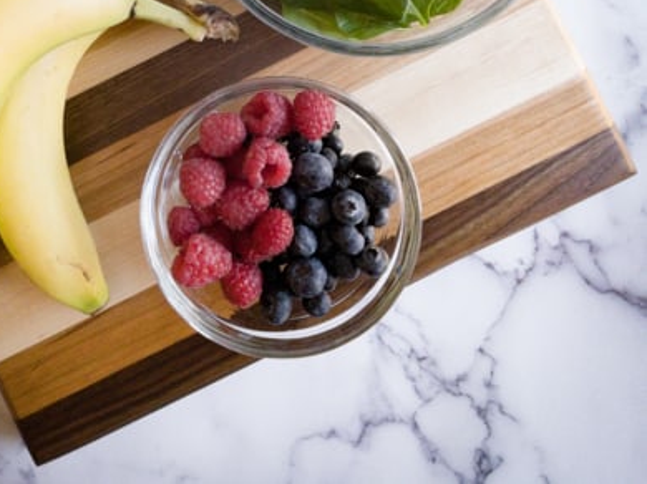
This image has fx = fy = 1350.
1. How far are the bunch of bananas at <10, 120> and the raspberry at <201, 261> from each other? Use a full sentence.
Measured point to point, the bunch of bananas at <10, 120> and the raspberry at <201, 261> are 11.3 cm apart.
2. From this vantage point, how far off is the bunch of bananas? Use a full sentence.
The bunch of bananas has a depth from the camera of 62.1 cm.
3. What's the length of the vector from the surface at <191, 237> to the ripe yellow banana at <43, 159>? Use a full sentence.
Measured point to point, the surface at <191, 237> and the ripe yellow banana at <43, 159> are 8.1 cm apart.
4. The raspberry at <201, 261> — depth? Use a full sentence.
The distance from the camera to the raspberry at <201, 261> is 58.2 cm.
